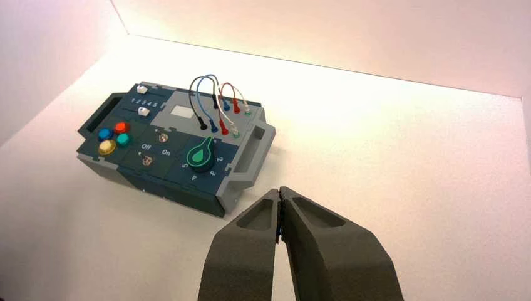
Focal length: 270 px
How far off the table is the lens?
around 46.6 cm
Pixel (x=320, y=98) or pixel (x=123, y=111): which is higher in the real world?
pixel (x=123, y=111)
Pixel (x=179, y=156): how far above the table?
around 9.0 cm
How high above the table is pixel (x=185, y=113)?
around 8.9 cm
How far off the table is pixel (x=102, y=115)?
around 8.4 cm
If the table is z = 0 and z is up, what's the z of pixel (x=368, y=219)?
around 0.0 cm
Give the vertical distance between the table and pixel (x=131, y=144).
around 9.1 cm
